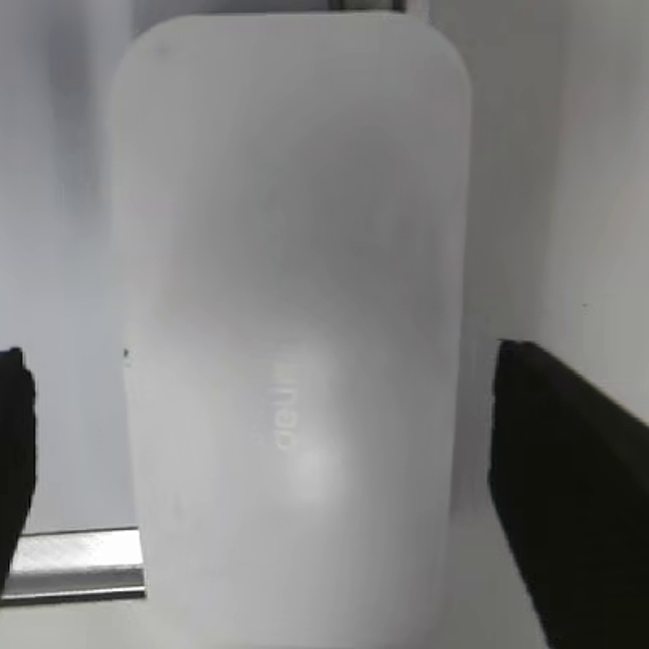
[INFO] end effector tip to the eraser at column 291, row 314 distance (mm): 25
